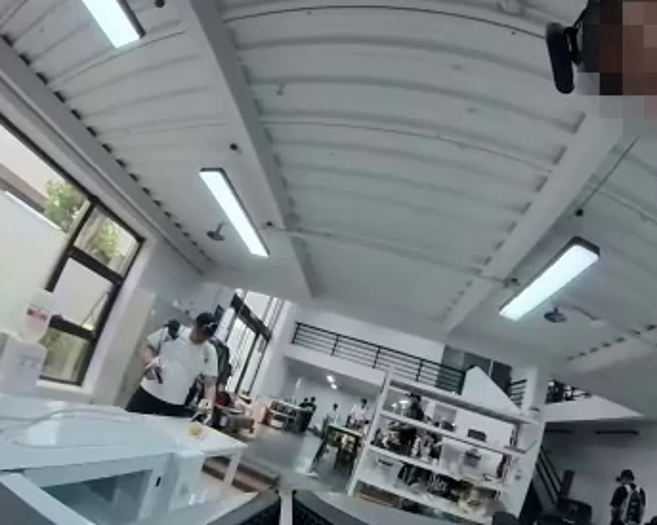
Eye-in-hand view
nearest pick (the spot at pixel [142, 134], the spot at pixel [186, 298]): The spot at pixel [142, 134]
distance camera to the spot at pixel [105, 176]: 2.70 m
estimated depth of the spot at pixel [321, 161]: 2.27 m
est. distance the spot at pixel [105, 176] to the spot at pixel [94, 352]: 2.24 m
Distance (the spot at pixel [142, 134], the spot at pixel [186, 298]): 2.69 m
